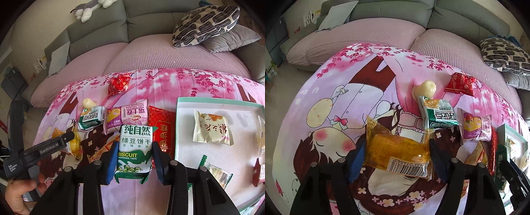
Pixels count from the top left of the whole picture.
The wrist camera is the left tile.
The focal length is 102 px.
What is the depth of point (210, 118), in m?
0.151
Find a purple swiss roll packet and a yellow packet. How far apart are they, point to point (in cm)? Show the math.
Purple swiss roll packet: pixel (127, 115), depth ~ 19.5 cm
Yellow packet: pixel (76, 140), depth ~ 20.3 cm
Offset in the image plane ~ 13.4 cm
Depth offset = 20.3 - 19.5 = 0.8 cm
Straight-line distance = sqrt(offset in the image plane**2 + depth offset**2) = sqrt(13.4**2 + 0.8**2) = 13.4 cm
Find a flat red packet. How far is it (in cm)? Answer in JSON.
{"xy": [162, 129], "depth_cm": 17.6}
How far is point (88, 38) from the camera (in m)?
0.722
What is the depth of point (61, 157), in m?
0.217
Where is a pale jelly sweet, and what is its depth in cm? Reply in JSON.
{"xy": [88, 103], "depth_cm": 25.3}
